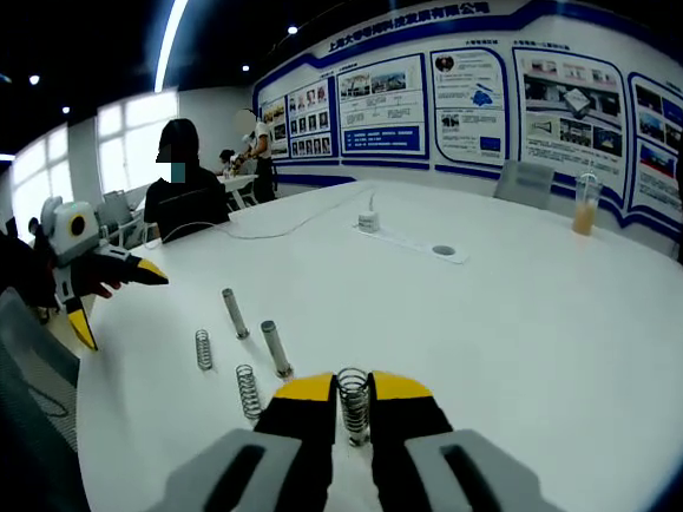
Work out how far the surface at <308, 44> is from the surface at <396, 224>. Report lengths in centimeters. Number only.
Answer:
360.0
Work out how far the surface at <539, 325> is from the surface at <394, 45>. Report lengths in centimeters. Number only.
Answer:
271.4
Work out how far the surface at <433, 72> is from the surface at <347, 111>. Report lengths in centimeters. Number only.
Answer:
118.0
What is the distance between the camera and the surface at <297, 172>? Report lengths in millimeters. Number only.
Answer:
3770
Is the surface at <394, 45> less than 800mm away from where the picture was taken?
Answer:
no
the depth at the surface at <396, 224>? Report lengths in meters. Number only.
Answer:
0.549
